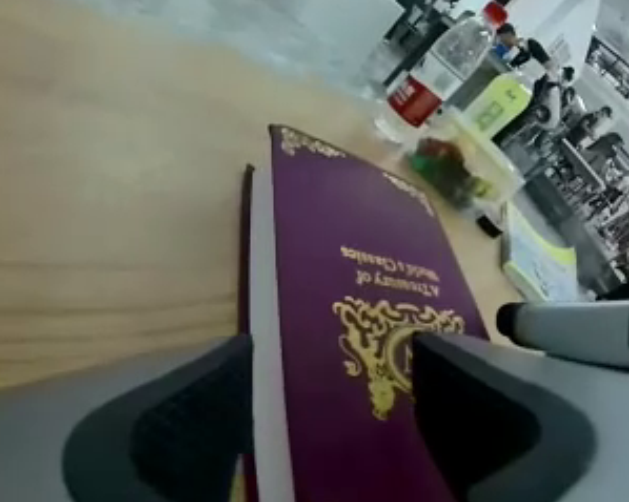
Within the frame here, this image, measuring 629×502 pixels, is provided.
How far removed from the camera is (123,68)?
0.197 m

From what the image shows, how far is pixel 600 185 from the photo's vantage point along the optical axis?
8.307ft

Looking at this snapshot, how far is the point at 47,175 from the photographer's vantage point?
13.2 cm

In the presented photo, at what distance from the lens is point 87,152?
0.151 m

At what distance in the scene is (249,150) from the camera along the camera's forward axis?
9.21 inches

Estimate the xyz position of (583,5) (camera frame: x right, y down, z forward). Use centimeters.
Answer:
(355.7, -306.3, 249.0)

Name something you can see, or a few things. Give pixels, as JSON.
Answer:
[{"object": "book", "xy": [360, 322]}]

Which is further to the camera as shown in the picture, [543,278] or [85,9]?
[543,278]

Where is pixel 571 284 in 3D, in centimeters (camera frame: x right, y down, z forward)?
(44.9, 7.9, 47.0)

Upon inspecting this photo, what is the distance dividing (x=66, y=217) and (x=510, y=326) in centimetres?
23.3

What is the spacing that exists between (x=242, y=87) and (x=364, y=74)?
2254mm

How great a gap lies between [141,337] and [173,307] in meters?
0.020

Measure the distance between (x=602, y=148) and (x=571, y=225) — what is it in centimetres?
117.0

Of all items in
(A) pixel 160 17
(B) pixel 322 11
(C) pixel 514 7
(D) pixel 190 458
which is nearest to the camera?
(D) pixel 190 458

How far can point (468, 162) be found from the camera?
1.170 ft

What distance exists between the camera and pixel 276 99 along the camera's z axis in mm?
300

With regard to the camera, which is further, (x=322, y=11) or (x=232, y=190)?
(x=322, y=11)

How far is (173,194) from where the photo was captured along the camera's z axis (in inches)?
6.86
